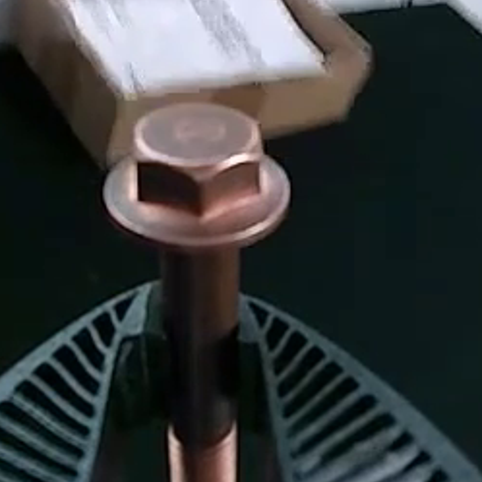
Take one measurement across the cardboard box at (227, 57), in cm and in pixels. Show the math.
True size ≈ 20.9 cm
Endpoints: (33, 70), (368, 49)
Apparent size = √((368 - 33)² + (70 - 49)²) = 336 px
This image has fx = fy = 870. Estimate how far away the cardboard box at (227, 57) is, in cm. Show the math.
Depth = focal length · true size / apparent size = 870 · 20.9 / 336 = 54.1 cm
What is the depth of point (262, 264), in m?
0.458
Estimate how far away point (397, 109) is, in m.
0.615
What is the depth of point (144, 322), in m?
0.113
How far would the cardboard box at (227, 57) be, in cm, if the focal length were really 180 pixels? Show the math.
Depth = focal length · true size / apparent size = 180 · 20.9 / 336 = 11.2 cm
